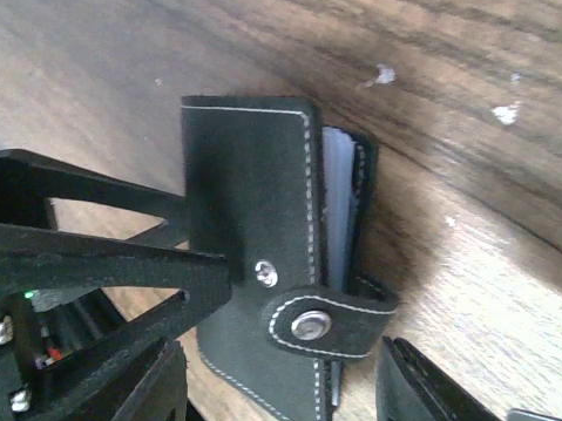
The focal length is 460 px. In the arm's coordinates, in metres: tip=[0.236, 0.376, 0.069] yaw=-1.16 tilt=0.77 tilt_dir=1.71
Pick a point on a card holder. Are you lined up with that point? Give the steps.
Card holder: pixel (254, 160)
Going straight down, the gripper lands at: (364, 312)
Error right in the picture ≈ -0.036 m
Error up in the picture ≈ 0.036 m
Picture right, in the arm's axes = (cos(yaw), sin(yaw)) = (cos(-1.16), sin(-1.16)) = (0.399, -0.917)
Picture up, in the arm's axes = (-sin(yaw), cos(yaw)) = (0.917, 0.399)
Move = error right × picture right + error up × picture up = -0.036 × (0.399, -0.917) + 0.036 × (0.917, 0.399) = (0.019, 0.047) m
New position = tip + move = (0.236, 0.376) + (0.019, 0.047) = (0.255, 0.423) m
Length of the move = √(0.019² + 0.047²) = 0.051 m
Lined up (within 0.02 m)? 0.051 ≥ 0.02, so no
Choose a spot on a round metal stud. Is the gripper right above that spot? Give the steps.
Round metal stud: pixel (311, 324)
Going straight down, the gripper lands at: (364, 312)
Error right in the picture ≈ -0.007 m
Error up in the picture ≈ -0.001 m
Picture right, in the arm's axes = (cos(yaw), sin(yaw)) = (cos(-1.16), sin(-1.16)) = (0.399, -0.917)
Picture up, in the arm's axes = (-sin(yaw), cos(yaw)) = (0.917, 0.399)
Move = error right × picture right + error up × picture up = -0.007 × (0.399, -0.917) + (-0.001) × (0.917, 0.399) = (-0.004, 0.006) m
New position = tip + move = (0.236, 0.376) + (-0.004, 0.006) = (0.232, 0.382) m
Length of the move = √((-0.004)² + 0.006²) = 0.007 m
Lined up (within 0.02 m)? 0.007 < 0.02, so yes
